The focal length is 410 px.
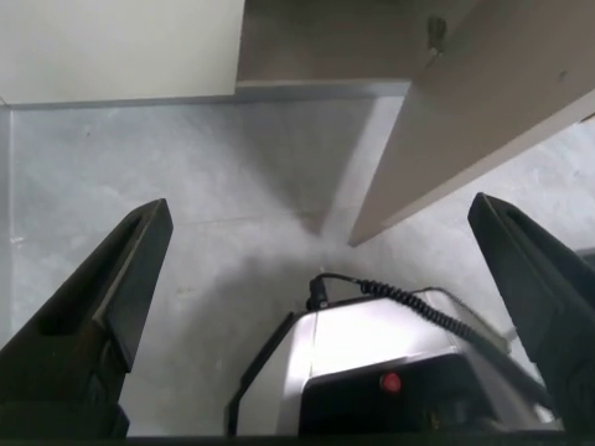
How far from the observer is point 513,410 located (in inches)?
25.24

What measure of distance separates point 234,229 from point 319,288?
21.3 centimetres

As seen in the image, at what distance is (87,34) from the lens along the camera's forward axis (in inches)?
19.38

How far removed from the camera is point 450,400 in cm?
66.8

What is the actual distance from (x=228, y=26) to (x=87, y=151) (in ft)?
1.395

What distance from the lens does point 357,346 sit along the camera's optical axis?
2.379 feet

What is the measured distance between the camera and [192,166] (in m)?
0.847

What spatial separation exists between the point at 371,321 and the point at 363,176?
33.4cm

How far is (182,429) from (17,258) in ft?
1.420

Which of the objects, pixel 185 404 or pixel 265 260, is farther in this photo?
pixel 265 260

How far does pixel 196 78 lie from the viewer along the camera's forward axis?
1.952 feet

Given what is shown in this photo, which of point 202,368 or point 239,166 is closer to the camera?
point 202,368

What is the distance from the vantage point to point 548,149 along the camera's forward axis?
103.4 cm

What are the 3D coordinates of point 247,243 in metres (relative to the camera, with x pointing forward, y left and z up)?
(0.829, 0.103, -0.042)

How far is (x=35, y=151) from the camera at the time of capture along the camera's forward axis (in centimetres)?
76.0

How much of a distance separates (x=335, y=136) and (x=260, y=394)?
22.22 inches

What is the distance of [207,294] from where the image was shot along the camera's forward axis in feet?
2.571

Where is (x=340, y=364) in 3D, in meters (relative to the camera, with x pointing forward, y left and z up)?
(0.720, -0.077, -0.256)

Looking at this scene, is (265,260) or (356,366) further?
(265,260)

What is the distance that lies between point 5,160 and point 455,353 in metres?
0.846

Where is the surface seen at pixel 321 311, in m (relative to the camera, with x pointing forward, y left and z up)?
(0.741, -0.045, -0.164)
